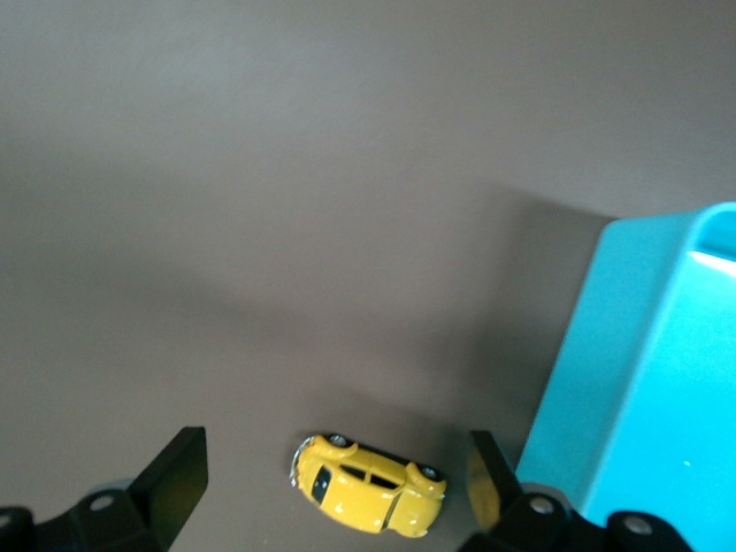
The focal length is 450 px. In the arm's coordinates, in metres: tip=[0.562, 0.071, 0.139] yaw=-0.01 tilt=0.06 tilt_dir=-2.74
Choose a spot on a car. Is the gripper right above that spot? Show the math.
Car: at (370, 483)
Where the gripper would land: (363, 335)
Gap right in the image ~ 0.004 m
Gap up in the image ~ -0.096 m
Image right, in the arm's axes = (cos(yaw), sin(yaw)) = (cos(-0.01), sin(-0.01)) = (1.000, -0.010)
Image up, in the arm's axes = (-sin(yaw), cos(yaw)) = (0.010, 1.000)
Move = gap right * image right + gap up * image up = 0.004 * (1.000, -0.010) + (-0.096) * (0.010, 1.000) = (0.003, -0.096) m
New position = tip + move = (0.562, 0.071) + (0.003, -0.096) = (0.565, -0.025) m
Distance to move = sqrt(0.003**2 + (-0.096)**2) = 0.096 m
Lined up (within 0.02 m)? 0.096 >= 0.02, so no
